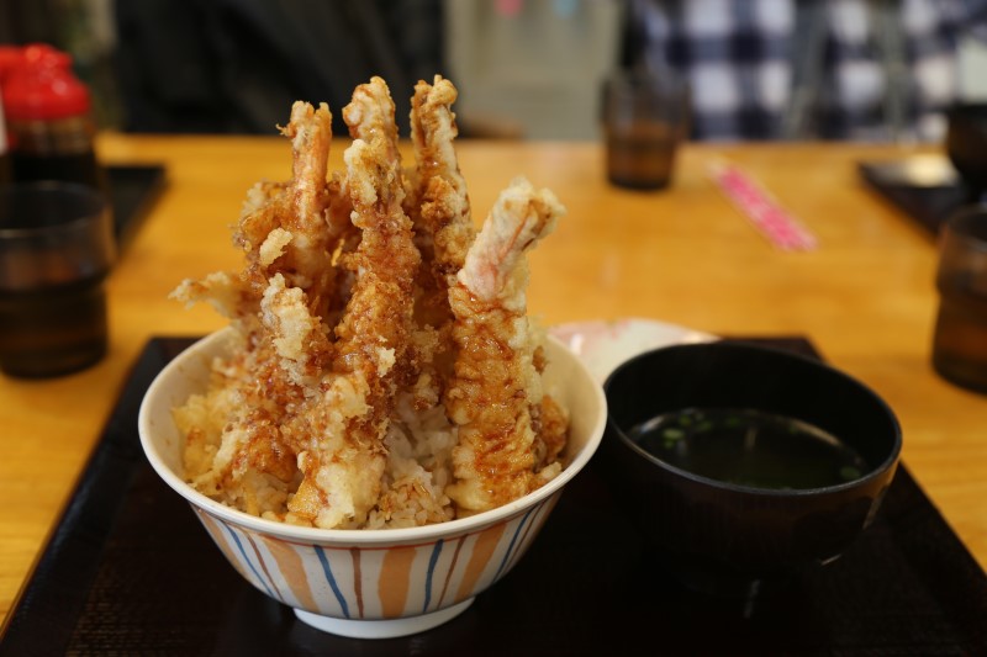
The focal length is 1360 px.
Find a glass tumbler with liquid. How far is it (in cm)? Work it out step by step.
Location: (643, 126)
Edge pixels: (638, 189), (649, 69)
Span in pixels = √((649 - 638)² + (189 - 69)²) = 121 px
Physical span ≈ 8.3 cm
Depth = focal length · physical span / span in pixels = 1360 · 8.3 / 121 = 93.3 cm
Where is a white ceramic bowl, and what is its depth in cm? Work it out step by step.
Location: (383, 555)
Edge pixels: (168, 485), (538, 529)
Span in pixels = √((538 - 168)² + (529 - 485)²) = 373 px
Physical span ≈ 12.8 cm
Depth = focal length · physical span / span in pixels = 1360 · 12.8 / 373 = 46.7 cm
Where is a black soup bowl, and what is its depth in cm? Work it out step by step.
Location: (744, 460)
Edge pixels: (603, 438), (887, 485)
Span in pixels = √((887 - 603)² + (485 - 438)²) = 288 px
Physical span ≈ 11.5 cm
Depth = focal length · physical span / span in pixels = 1360 · 11.5 / 288 = 54.3 cm
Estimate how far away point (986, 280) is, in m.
0.66
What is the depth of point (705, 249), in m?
0.86
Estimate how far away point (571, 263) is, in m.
0.82
